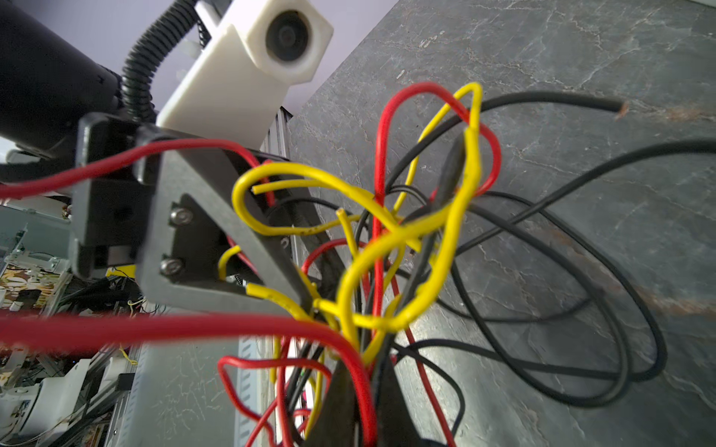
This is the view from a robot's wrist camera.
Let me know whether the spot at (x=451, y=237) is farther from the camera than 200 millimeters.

no

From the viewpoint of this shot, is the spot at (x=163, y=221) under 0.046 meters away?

no

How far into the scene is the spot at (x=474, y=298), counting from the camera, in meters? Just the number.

0.192

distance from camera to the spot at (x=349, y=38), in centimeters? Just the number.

47.6

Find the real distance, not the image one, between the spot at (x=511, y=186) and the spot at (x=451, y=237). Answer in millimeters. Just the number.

172

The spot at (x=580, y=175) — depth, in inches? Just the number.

7.1

